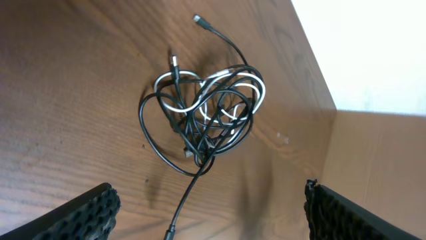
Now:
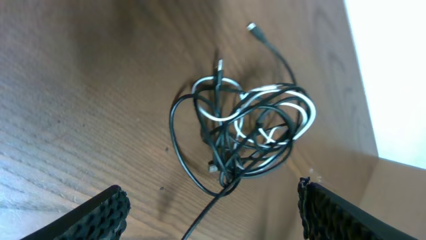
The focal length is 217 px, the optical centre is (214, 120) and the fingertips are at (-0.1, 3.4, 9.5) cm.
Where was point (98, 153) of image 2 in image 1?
[81, 164]
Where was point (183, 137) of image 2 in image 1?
[156, 132]
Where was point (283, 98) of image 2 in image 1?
[237, 80]
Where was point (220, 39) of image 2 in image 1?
[170, 36]
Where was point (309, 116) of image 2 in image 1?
[261, 91]
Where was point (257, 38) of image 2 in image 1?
[204, 28]
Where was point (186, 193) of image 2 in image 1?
[170, 179]
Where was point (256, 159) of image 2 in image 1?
[224, 136]
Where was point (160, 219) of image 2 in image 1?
[151, 207]
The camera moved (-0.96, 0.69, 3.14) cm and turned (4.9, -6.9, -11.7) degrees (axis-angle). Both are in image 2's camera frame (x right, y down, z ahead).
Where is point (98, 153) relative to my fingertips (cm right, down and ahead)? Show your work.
In image 1: (81, 164)
Lens distortion: small
Corrected for the turn = (81, 164) rotated by (-4.9, 6.9, 11.7) degrees = (105, 156)
Parallax in x = 105 − 98 = 7 px, too small to triangulate
Depth ≈ 19.8 cm
Right of the camera ≈ -10.8 cm
Down from the camera ≈ 3.1 cm
Offset = (right, down, depth) − fingertips = (-10.8, 3.1, 19.8) − (-0.1, 3.4, 9.5) = (-10.7, -0.3, 10.3) cm
Between the fingers? no
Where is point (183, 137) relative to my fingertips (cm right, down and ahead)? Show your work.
In image 1: (156, 132)
Lens distortion: small
Corrected for the turn = (156, 132) rotated by (-4.9, 6.9, 11.7) degrees = (180, 141)
Parallax in y = 141 − 137 = 4 px, too small to triangulate
Depth ≈ 25.6 cm
Right of the camera = (x − centre x) × depth / focal length = (183 − 214) × 25.6 / 217 = -3.7 cm
Down from the camera = (y − centre y) × depth / focal length = (137 − 120) × 25.6 / 217 = 2.0 cm
Offset = (right, down, depth) − fingertips = (-3.7, 2.0, 25.6) − (-0.1, 3.4, 9.5) = (-3.6, -1.4, 16.1) cm
Between the fingers? no
